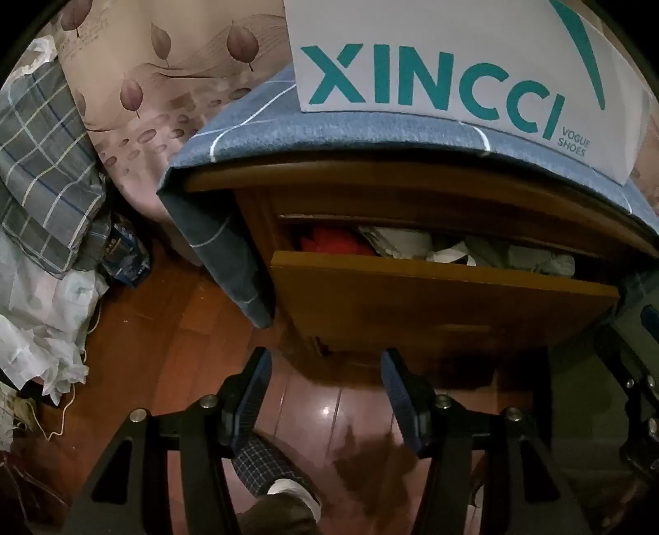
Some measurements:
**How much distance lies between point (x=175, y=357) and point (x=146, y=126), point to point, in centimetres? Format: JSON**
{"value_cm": 57.3}

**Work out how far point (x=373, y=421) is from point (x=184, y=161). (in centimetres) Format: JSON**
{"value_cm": 51.4}

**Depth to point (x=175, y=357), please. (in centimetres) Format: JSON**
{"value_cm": 56.0}

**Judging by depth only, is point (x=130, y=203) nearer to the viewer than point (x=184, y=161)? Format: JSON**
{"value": false}

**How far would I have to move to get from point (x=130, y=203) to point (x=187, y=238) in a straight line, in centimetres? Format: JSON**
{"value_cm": 51.1}

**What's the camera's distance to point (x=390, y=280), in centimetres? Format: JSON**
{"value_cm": 18.2}

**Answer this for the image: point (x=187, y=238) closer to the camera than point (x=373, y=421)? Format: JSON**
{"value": true}

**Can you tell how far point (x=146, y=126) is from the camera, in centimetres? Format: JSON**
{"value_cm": 36.5}

